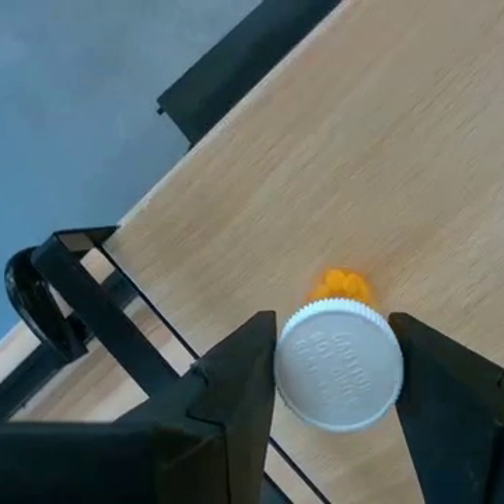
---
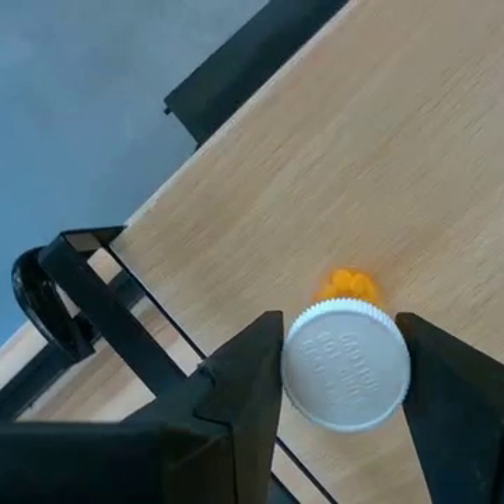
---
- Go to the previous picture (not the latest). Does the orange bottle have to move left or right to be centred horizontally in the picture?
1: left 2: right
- 1
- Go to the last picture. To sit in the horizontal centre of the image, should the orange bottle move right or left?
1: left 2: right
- 1
